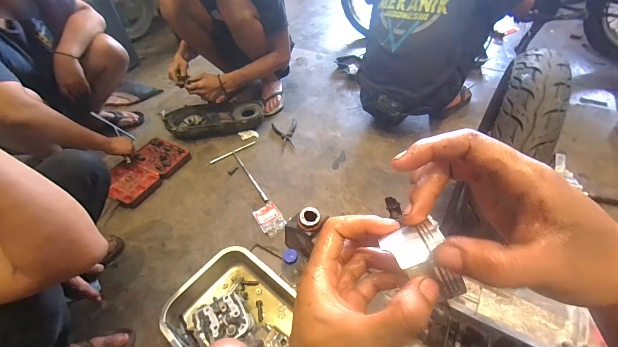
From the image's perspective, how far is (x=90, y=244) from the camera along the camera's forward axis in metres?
0.426

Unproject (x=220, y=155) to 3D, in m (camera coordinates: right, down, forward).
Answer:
(-0.368, -0.074, 1.175)

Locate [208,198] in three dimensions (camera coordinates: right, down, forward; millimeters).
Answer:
(-365, 91, 1031)

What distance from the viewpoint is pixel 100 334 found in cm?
69.8

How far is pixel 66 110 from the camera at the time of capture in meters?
1.028

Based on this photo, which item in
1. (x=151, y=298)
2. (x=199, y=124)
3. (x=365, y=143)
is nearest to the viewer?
(x=151, y=298)

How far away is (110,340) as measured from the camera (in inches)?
27.06

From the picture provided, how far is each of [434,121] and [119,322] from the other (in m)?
1.273

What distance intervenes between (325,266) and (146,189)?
104.6cm

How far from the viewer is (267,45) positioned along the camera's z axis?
3.813 ft

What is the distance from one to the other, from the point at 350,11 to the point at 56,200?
194.4 centimetres

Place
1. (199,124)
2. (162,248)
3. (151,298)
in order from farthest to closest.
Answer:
1. (199,124)
2. (162,248)
3. (151,298)

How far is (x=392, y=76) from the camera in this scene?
1.047 meters

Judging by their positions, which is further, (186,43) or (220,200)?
(186,43)

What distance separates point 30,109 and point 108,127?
0.389 m

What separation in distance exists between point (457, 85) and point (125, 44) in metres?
1.850

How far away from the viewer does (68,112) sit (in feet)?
3.408

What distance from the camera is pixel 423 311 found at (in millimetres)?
150

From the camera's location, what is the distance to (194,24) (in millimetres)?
1159

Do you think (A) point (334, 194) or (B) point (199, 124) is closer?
(A) point (334, 194)

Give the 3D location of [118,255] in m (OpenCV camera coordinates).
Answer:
(-0.605, 0.261, 0.905)

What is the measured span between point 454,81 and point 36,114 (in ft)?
4.476

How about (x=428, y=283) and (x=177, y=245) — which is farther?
(x=177, y=245)
